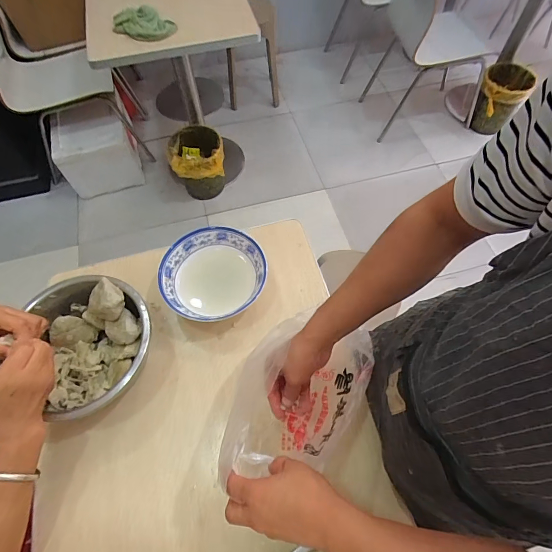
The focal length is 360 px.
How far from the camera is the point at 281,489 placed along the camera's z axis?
36.2cm

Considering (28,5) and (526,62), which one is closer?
(28,5)

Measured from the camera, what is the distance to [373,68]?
225.2 cm

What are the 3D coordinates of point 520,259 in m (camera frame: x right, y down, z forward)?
(0.194, -0.013, 0.287)

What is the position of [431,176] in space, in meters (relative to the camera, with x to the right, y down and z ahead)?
(0.797, -0.511, 1.851)

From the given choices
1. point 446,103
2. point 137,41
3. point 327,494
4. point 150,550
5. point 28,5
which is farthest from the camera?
point 446,103

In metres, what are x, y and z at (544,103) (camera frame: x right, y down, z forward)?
(0.193, -0.124, 0.260)

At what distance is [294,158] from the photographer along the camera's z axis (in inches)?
76.81

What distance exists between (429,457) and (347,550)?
133 mm

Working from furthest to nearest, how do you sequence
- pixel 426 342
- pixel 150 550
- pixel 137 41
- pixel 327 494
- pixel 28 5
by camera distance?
pixel 28 5
pixel 137 41
pixel 150 550
pixel 426 342
pixel 327 494

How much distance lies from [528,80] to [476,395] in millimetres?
2241

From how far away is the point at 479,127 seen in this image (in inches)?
77.59

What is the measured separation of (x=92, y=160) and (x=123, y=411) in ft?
4.518

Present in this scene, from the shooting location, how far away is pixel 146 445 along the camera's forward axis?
598mm

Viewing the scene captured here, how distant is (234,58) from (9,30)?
103.5 centimetres

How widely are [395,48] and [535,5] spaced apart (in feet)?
2.294

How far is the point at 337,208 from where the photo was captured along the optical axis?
182.6 centimetres

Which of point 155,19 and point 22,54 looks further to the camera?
point 22,54

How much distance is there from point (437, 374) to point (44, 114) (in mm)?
1769

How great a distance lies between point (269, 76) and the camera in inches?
86.16

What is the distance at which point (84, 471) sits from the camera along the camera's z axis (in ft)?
1.894

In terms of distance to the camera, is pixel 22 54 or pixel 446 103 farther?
pixel 446 103

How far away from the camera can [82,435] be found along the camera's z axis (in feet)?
1.965
